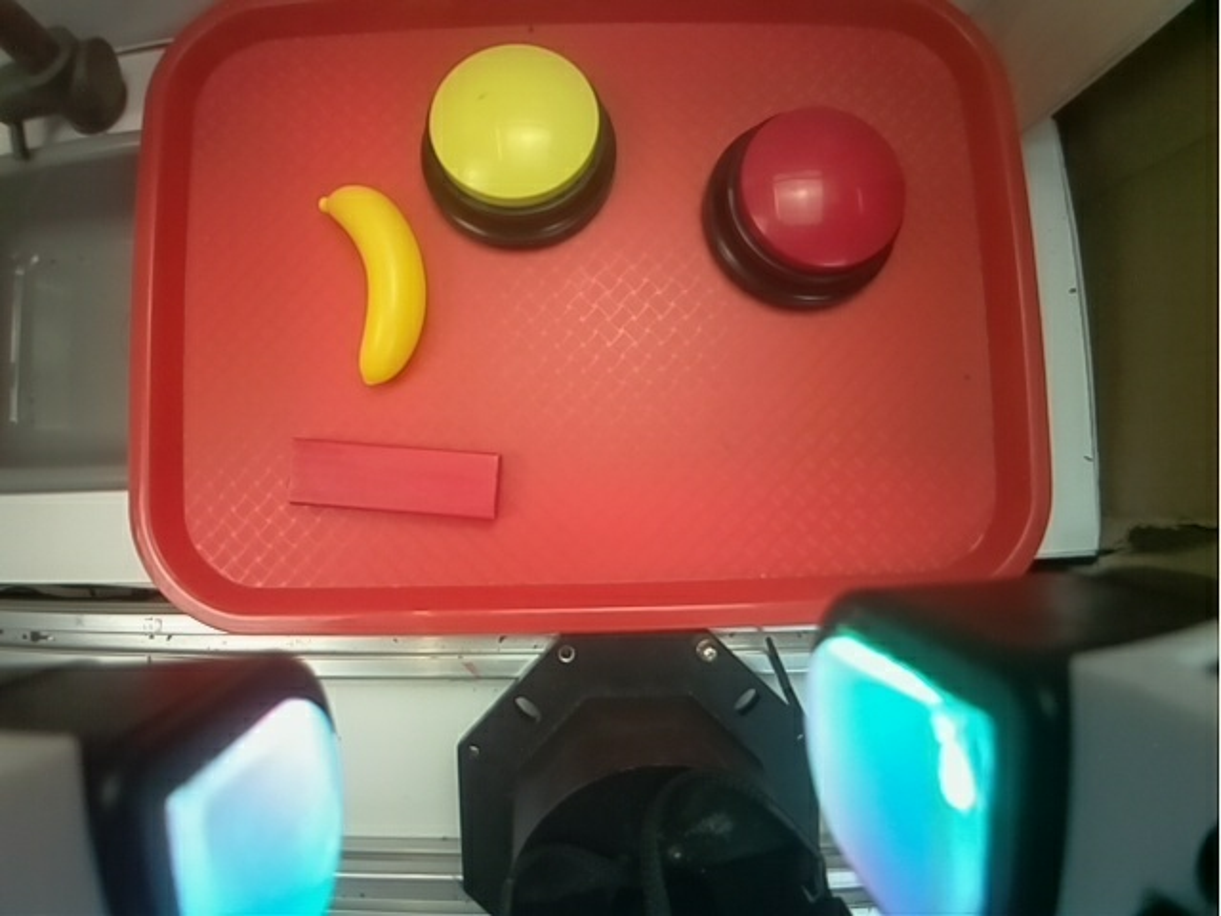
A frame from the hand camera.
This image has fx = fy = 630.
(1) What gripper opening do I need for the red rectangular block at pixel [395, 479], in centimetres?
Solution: 3 centimetres
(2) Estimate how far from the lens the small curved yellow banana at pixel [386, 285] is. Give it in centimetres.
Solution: 27 centimetres
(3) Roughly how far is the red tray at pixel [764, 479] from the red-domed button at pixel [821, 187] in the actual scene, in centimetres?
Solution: 13 centimetres
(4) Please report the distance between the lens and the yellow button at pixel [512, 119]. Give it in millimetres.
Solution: 251 millimetres
